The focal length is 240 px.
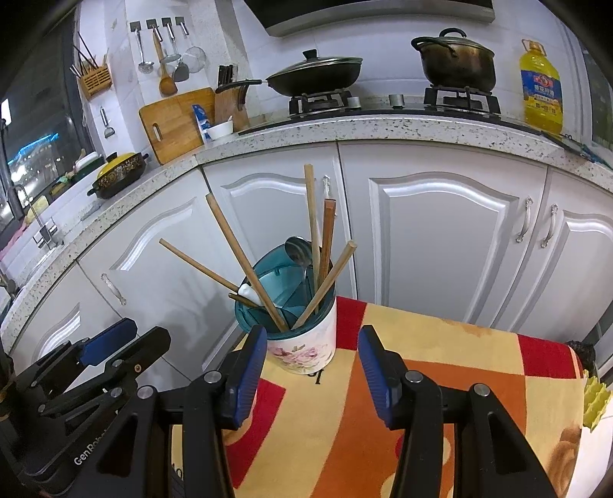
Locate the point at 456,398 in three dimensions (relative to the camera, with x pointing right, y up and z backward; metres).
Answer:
(0.057, -0.049, -0.068)

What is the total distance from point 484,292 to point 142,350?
0.672 m

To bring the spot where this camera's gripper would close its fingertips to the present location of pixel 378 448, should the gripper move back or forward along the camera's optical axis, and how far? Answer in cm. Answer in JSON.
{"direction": "forward", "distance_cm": 7.9}

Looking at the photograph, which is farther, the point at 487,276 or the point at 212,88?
the point at 212,88

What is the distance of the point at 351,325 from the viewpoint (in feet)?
1.156

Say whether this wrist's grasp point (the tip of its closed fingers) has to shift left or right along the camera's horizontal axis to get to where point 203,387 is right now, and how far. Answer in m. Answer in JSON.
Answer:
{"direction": "left", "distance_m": 0.039}

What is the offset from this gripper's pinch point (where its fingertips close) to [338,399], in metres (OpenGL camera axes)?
(0.036, -0.126, -0.140)

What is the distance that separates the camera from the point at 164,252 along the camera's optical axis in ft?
1.932

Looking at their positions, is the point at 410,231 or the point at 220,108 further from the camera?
the point at 220,108

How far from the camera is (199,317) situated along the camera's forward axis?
0.743 m

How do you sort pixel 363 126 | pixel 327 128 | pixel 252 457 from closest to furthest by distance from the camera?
1. pixel 252 457
2. pixel 363 126
3. pixel 327 128

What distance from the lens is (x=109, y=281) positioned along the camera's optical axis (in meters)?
0.437

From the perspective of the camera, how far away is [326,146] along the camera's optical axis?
1.447 ft

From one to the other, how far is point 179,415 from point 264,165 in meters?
0.576

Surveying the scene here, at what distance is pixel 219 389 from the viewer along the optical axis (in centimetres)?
7.3

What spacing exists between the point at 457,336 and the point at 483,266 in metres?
0.274

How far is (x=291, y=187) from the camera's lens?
1.829 ft

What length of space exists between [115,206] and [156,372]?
515mm

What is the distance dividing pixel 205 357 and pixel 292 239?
72.5 centimetres

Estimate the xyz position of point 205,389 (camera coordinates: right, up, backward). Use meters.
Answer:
(-0.037, -0.042, -0.070)

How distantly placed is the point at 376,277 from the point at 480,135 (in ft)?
1.499

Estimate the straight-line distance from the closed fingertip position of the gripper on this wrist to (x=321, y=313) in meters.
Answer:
0.108

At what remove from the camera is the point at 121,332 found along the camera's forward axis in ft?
0.454

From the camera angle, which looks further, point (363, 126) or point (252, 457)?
point (363, 126)

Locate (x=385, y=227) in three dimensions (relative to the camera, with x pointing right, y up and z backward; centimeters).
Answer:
(17.7, 10.1, -51.7)

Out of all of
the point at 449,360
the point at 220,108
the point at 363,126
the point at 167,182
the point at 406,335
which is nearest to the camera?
the point at 449,360

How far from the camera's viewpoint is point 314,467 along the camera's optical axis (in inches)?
8.05
